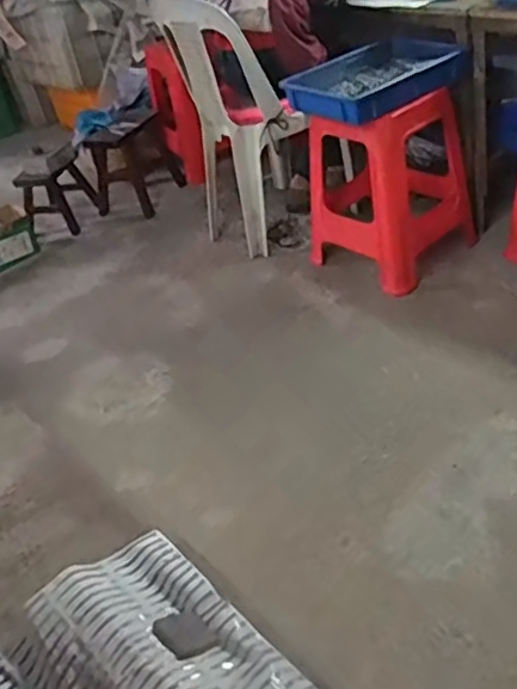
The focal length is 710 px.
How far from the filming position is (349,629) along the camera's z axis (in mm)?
1131

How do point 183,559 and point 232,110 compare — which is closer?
point 183,559

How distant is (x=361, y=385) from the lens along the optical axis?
5.103 feet

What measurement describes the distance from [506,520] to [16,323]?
1405mm

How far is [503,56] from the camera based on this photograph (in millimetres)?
2007

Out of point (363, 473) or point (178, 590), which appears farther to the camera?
point (363, 473)

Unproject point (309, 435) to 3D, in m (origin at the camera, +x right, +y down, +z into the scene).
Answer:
(0.108, 0.185, 1.477)

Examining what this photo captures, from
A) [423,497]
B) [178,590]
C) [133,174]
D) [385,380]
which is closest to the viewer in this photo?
[178,590]

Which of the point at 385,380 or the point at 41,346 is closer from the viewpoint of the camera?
the point at 385,380

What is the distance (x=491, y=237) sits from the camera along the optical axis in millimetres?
1913

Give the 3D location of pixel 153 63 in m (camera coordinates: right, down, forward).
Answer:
(-0.359, -0.962, 2.386)

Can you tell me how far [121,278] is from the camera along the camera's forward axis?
2069 mm

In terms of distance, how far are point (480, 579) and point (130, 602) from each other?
0.559 m

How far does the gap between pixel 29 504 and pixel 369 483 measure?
671 millimetres

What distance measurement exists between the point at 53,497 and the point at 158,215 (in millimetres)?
1174

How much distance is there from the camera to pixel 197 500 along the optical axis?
4.313 ft

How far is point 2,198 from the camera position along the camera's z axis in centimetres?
263.3

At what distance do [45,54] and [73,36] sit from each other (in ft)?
0.487

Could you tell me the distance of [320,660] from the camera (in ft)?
3.695

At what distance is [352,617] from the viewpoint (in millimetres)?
1141

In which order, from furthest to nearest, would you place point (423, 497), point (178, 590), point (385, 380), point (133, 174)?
point (133, 174) > point (385, 380) > point (423, 497) > point (178, 590)

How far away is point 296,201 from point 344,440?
0.928 metres

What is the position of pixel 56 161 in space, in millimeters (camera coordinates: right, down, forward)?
(-637, -582, 2253)
